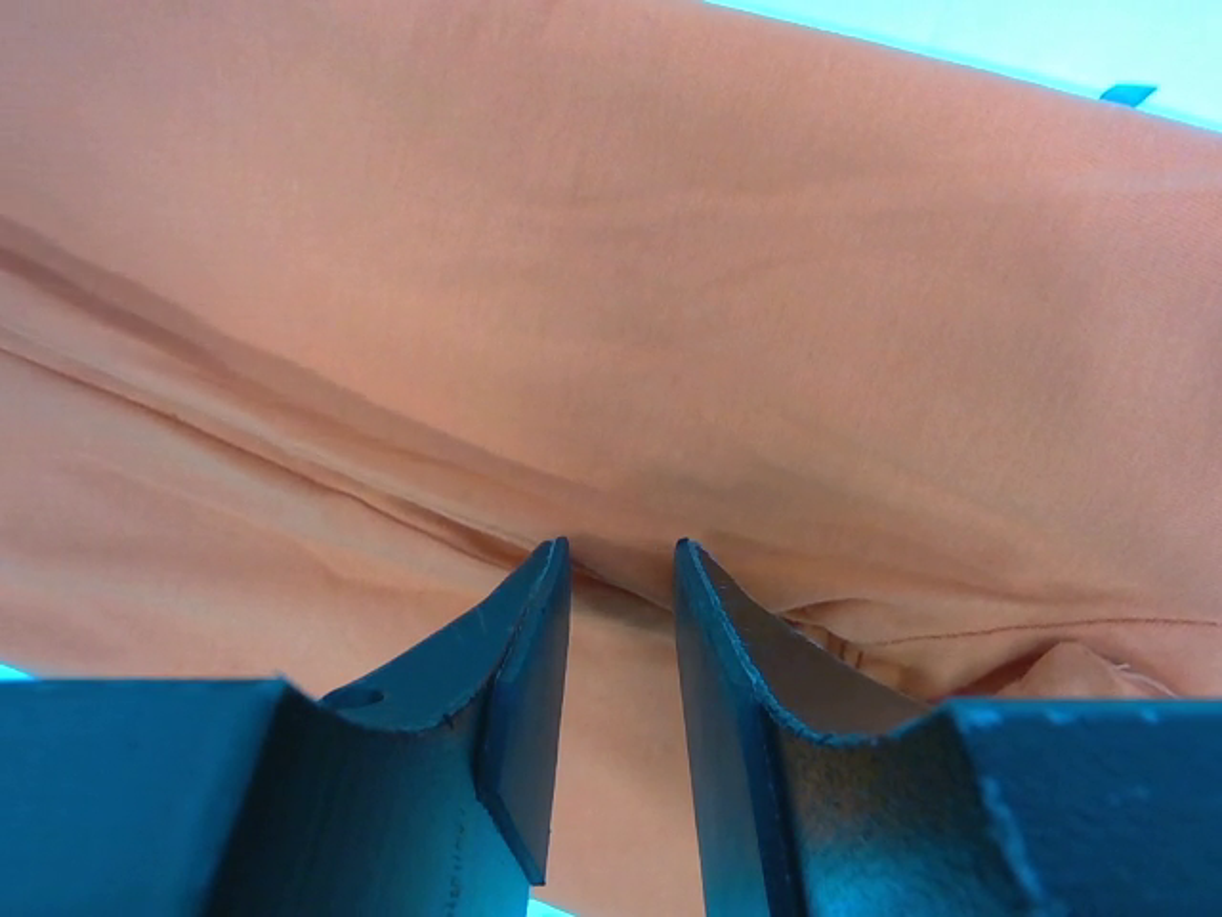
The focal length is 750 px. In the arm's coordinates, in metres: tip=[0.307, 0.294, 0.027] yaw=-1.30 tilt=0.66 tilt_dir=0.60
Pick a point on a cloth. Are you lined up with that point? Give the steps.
Cloth: at (396, 295)
Going straight down, the gripper lands at: (632, 542)
Offset right in the picture ≈ -0.052 m
Offset up in the picture ≈ 0.052 m
Picture right, in the arm's axes = (cos(yaw), sin(yaw)) = (cos(-1.30), sin(-1.30)) = (0.267, -0.964)
Picture up, in the arm's axes = (-sin(yaw), cos(yaw)) = (0.964, 0.267)
Move = offset right · picture right + offset up · picture up = -0.052 · (0.267, -0.964) + 0.052 · (0.964, 0.267) = (0.036, 0.064) m
New position = tip + move = (0.307, 0.294) + (0.036, 0.064) = (0.343, 0.358) m
Length of the move = √(0.036² + 0.064²) = 0.073 m
Lined up (within 0.02 m)? 0.073 ≥ 0.02, so no
